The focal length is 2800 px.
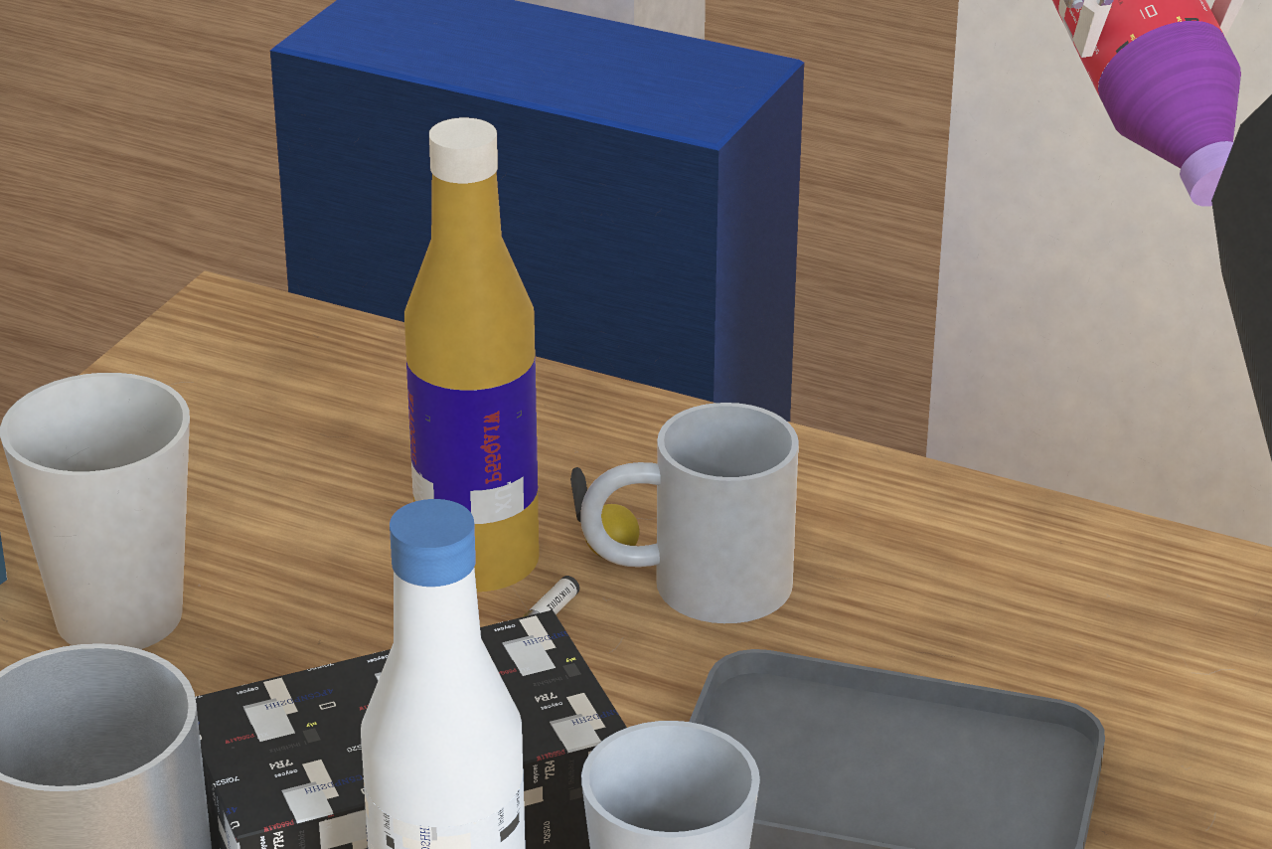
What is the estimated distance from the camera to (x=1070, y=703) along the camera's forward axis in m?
1.252

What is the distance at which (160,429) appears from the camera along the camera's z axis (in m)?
1.304

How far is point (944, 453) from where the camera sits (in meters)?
2.831

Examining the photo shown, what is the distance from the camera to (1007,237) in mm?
2670

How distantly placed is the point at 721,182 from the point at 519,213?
21.6 cm

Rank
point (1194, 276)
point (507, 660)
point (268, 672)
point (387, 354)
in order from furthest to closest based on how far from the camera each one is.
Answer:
point (1194, 276)
point (387, 354)
point (268, 672)
point (507, 660)

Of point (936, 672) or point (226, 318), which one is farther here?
point (226, 318)

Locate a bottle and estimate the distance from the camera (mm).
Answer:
(440, 702), 1013 mm

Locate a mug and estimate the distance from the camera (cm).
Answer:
[713, 519], 129.2 cm

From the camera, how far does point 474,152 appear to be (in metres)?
1.233

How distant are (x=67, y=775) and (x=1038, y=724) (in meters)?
0.428

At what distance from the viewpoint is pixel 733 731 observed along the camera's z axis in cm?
125.4

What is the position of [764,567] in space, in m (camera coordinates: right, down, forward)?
(0.060, 0.067, 1.313)

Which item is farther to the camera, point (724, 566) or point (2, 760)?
point (724, 566)

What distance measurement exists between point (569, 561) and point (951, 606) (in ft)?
0.611

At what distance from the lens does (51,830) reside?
106.5 centimetres

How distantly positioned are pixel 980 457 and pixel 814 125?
1092 millimetres

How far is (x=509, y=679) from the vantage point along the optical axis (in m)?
1.189

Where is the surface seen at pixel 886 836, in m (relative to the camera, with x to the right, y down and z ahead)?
(0.107, 0.176, 1.195)
